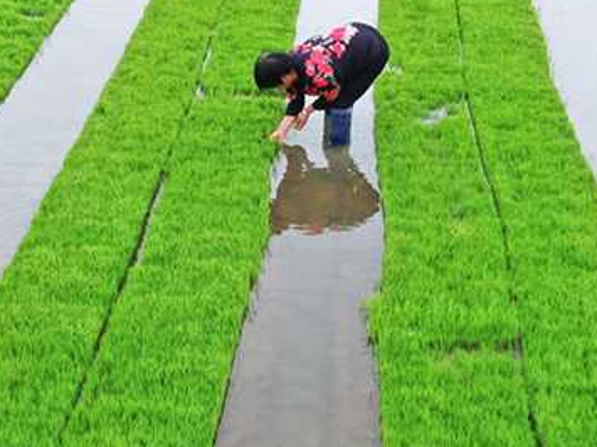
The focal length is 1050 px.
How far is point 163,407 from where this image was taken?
5.50 meters

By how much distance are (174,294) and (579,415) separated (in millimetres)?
2374

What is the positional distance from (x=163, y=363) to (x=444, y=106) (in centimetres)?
409

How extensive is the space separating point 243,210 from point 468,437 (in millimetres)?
2485

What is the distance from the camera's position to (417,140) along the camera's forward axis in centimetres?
835

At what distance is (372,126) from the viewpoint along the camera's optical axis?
8.65 meters

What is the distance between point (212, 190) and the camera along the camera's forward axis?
7.51 metres

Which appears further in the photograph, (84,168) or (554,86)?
(554,86)

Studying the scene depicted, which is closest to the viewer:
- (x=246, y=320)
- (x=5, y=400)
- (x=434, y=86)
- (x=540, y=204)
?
(x=5, y=400)

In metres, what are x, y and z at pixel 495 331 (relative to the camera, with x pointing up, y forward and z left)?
(-0.62, 6.28, -1.11)

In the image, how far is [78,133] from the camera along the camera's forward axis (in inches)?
334

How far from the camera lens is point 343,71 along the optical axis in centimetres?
763

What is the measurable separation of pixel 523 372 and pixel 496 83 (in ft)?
12.9

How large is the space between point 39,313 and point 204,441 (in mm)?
1446

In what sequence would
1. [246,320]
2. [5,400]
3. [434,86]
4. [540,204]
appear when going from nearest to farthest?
[5,400]
[246,320]
[540,204]
[434,86]

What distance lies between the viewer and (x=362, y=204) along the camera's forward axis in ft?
25.1

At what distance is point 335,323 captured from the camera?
6394mm

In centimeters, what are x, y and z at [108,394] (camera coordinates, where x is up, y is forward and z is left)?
(-92, 559, 102)

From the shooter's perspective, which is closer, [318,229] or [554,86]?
[318,229]

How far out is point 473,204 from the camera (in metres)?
7.52

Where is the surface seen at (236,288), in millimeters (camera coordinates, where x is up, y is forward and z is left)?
(-400, 6512, 388)

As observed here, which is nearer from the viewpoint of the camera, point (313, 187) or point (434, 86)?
point (313, 187)

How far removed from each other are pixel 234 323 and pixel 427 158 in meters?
2.55
